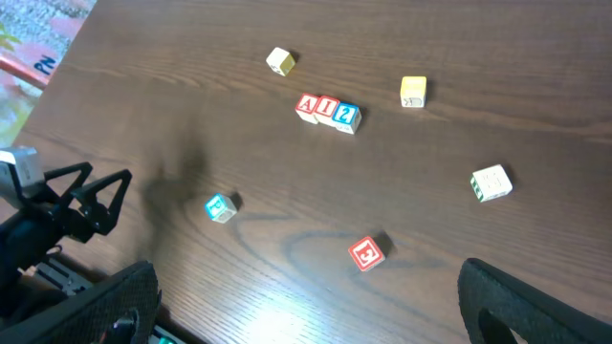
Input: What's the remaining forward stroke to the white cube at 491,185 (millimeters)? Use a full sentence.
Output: The gripper's remaining advance to be level with the white cube at 491,185 is 231 mm.
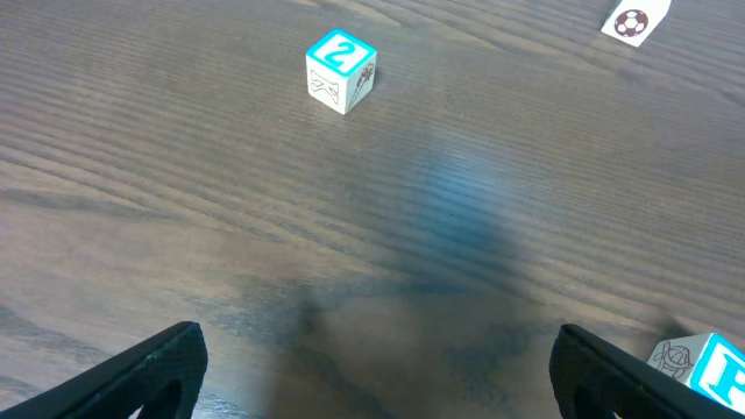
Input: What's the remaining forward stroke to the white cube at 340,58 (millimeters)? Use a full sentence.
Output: The gripper's remaining advance to be level with the white cube at 340,58 is 151 mm.
